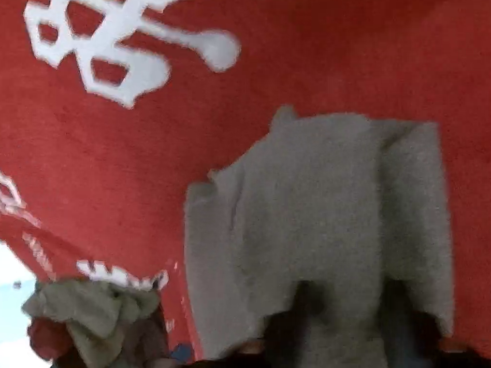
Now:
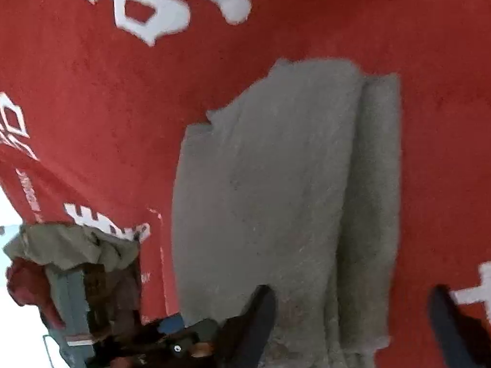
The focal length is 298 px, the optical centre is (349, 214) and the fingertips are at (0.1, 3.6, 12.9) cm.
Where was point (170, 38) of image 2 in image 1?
[150, 97]
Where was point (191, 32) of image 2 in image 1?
[173, 87]
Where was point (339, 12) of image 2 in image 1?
[336, 46]
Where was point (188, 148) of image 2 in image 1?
[193, 209]
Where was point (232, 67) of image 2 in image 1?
[227, 123]
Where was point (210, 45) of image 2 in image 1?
[198, 99]
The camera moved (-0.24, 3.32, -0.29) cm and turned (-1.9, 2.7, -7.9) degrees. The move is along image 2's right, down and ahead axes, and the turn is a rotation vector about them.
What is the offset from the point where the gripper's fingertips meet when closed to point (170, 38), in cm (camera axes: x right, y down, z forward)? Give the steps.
In image 1: (150, 97)
Lens distortion: too large to triangulate
Depth ≈ 17.2 cm
Right of the camera ≈ -14.1 cm
Down from the camera ≈ -13.8 cm
Offset = (right, down, depth) − fingertips = (-14.1, -13.8, 17.2) − (0.1, 3.6, 12.9) = (-14.2, -17.4, 4.3) cm
Between the fingers? no
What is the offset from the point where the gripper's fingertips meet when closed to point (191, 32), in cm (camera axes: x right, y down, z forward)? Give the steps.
In image 1: (173, 87)
Lens distortion: too large to triangulate
Depth ≈ 17.2 cm
Right of the camera ≈ -12.0 cm
Down from the camera ≈ -13.9 cm
Offset = (right, down, depth) − fingertips = (-12.0, -13.9, 17.2) − (0.1, 3.6, 12.9) = (-12.1, -17.5, 4.3) cm
Between the fingers? no
